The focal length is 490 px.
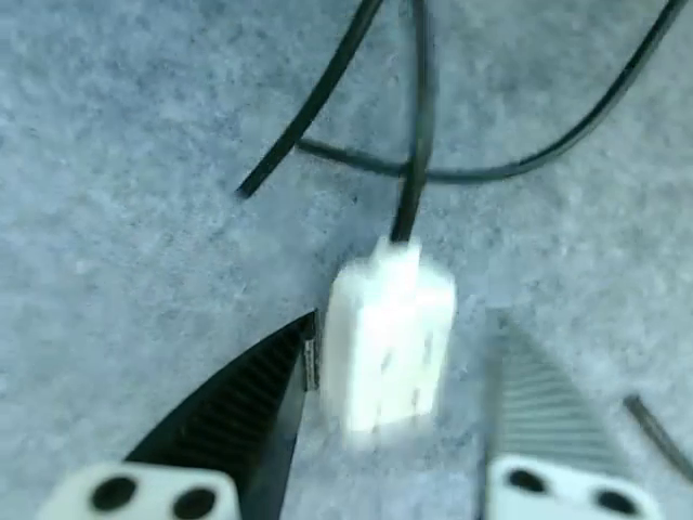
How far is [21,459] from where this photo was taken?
16.4cm

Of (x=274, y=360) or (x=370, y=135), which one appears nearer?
(x=274, y=360)

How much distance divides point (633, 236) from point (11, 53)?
0.565 feet

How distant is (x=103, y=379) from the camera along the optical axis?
15.3 cm

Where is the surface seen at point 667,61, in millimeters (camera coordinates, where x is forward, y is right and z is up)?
(126, 83, 51)

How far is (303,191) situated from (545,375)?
0.248 ft

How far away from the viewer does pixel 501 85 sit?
0.126 m

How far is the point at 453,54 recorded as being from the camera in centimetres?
12.3

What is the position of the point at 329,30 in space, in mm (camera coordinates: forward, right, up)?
(119, -4, 56)

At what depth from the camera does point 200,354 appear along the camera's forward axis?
152 mm

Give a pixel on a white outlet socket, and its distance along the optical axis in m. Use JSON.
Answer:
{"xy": [388, 336], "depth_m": 0.107}

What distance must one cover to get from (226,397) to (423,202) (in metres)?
0.075

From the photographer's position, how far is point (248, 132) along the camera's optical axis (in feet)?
0.417

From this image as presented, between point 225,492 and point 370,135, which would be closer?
point 225,492

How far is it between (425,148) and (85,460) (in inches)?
5.92

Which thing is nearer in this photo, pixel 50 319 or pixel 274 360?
pixel 274 360

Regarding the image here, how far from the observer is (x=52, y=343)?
0.147 m

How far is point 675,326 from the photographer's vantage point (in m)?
0.156
